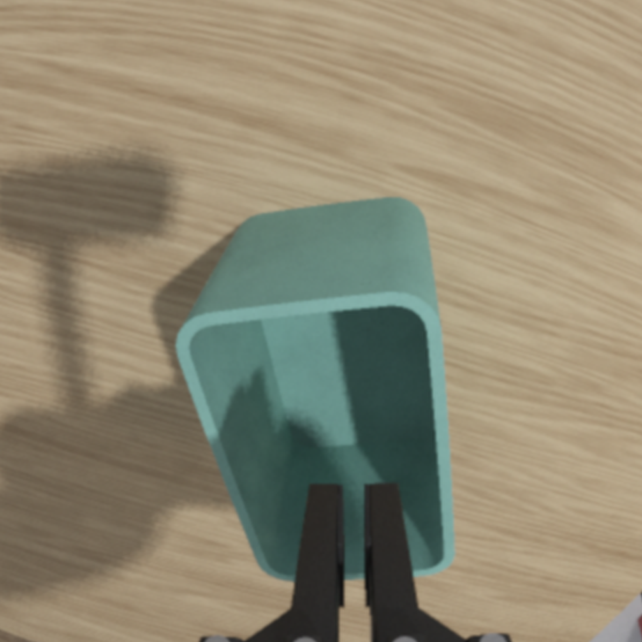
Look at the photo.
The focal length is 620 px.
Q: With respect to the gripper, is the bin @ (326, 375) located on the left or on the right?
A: Left.
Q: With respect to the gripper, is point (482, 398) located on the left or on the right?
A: Right.
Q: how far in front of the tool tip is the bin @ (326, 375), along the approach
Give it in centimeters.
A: Approx. 12.8 centimeters.
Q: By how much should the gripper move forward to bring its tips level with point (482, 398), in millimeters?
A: Approx. 127 millimeters.
